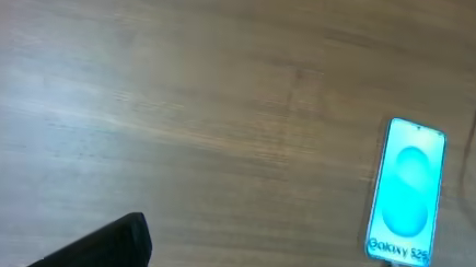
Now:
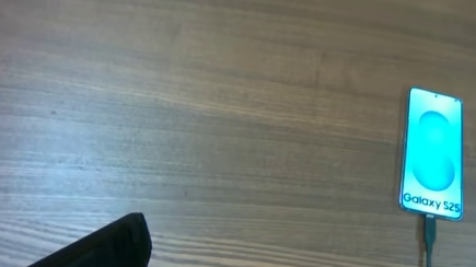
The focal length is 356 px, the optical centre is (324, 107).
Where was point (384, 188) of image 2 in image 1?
[350, 231]
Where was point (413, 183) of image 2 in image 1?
[381, 227]
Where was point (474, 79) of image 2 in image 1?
[463, 108]
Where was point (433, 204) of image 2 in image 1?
[400, 250]
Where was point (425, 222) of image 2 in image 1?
out of view
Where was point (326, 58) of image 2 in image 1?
[301, 78]
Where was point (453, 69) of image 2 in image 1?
[442, 95]
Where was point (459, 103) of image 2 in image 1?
[442, 138]
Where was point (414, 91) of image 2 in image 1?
[395, 122]
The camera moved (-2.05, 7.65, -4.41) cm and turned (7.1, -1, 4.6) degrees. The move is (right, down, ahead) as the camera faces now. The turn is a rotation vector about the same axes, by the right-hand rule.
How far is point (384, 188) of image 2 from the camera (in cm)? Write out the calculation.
Match in image 1: (350, 231)
Lens distortion: small
Corrected for the turn = (350, 231) rotated by (-7.1, 1, -4.6) degrees = (370, 280)
Disparity in y = 280 - 188 = 92 px
Pixels from centre = 280 - 107 = 173 px
Depth = (focal length × move down - pixels from centre × move ahead) / disparity = (356 × 7.65 - 173 × (-4.41)) / 92 = (2723.4 - (-762.93)) / 92 = 3486.33 / 92 = 37.9 cm
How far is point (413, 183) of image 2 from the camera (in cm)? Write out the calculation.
Match in image 1: (381, 227)
Lens distortion: small
Corrected for the turn = (381, 227) rotated by (-7.1, 1, -4.6) degrees = (402, 273)
Disparity in y = 273 - 183 = 90 px
Pixels from centre = 273 - 107 = 166 px
Depth = (focal length × move down - pixels from centre × move ahead) / disparity = (356 × 7.65 - 166 × (-4.41)) / 90 = (2723.4 - (-732.06)) / 90 = 3455.46 / 90 = 38.4 cm
